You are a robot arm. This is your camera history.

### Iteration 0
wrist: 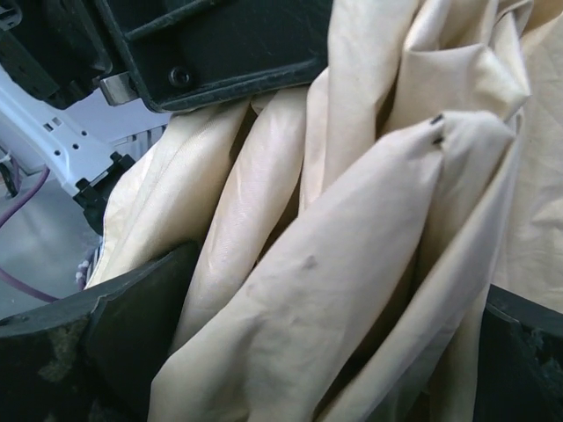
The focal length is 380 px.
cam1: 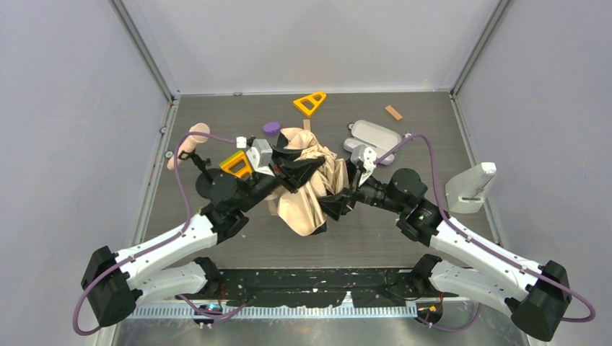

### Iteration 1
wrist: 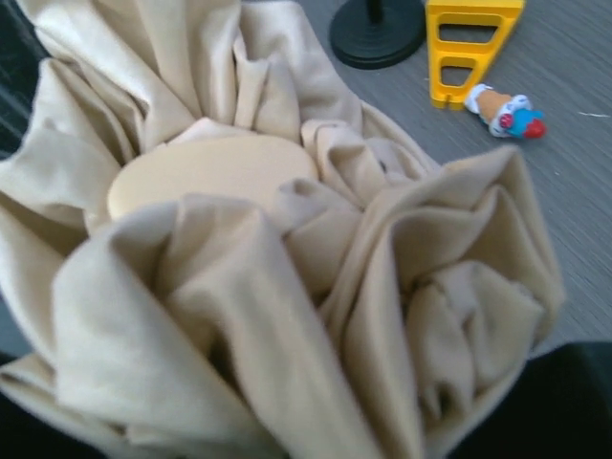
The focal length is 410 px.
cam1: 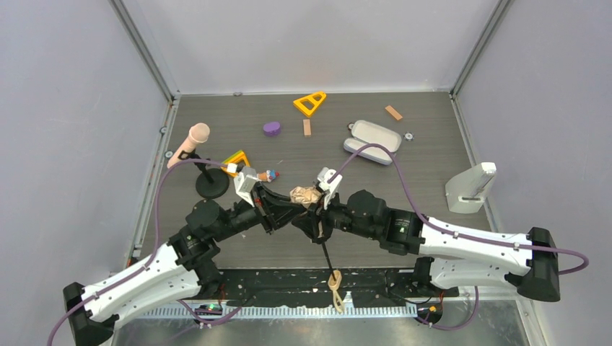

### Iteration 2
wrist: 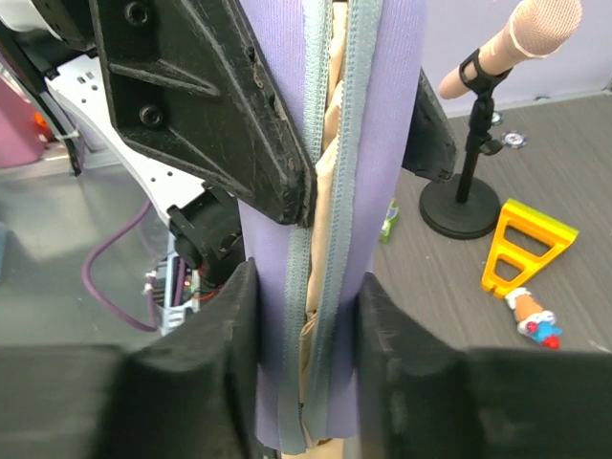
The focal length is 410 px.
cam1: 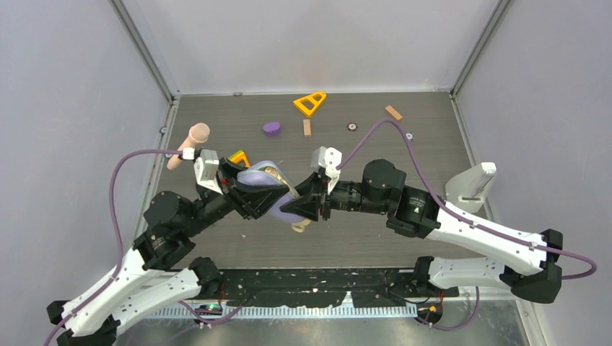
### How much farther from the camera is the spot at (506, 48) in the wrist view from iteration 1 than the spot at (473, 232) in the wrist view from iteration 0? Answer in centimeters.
36.5

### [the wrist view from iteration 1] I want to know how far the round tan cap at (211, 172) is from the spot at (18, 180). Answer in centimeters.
3.5

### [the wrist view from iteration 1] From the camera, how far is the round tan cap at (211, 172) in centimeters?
7.9

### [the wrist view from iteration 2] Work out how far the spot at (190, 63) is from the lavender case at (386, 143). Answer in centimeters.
6.1

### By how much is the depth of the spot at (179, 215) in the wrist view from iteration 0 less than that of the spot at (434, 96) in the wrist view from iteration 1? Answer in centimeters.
30.6

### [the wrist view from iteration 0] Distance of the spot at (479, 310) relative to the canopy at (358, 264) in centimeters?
3.6

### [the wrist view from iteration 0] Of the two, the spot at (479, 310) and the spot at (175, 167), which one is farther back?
spot at (175, 167)

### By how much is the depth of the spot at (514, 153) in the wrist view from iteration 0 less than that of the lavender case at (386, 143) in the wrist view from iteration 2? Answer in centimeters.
3.0

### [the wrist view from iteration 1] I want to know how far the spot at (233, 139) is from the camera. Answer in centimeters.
8.5

